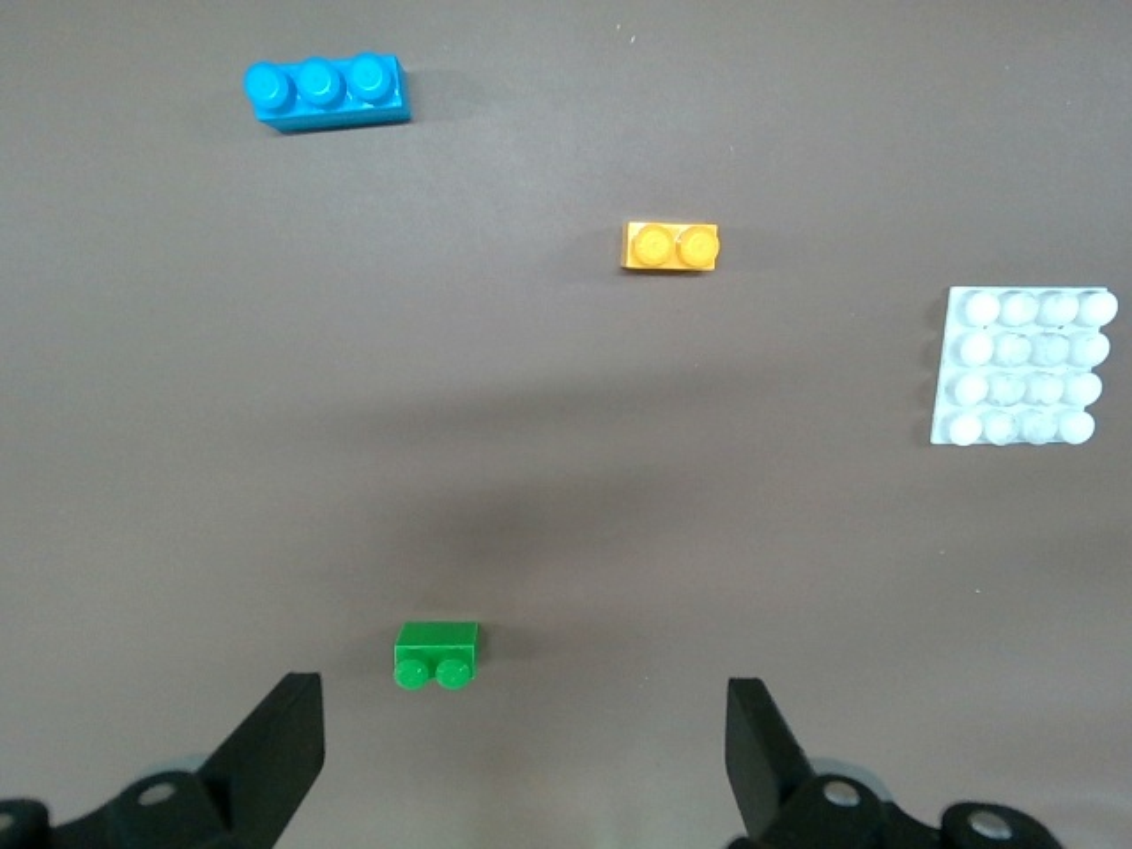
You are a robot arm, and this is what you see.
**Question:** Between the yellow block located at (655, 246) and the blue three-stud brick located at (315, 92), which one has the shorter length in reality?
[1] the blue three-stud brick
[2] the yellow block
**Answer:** [2]

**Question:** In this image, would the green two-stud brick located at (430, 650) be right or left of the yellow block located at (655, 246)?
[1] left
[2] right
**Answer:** [1]

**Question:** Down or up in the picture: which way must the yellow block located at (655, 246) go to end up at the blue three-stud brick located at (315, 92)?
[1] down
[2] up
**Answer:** [2]

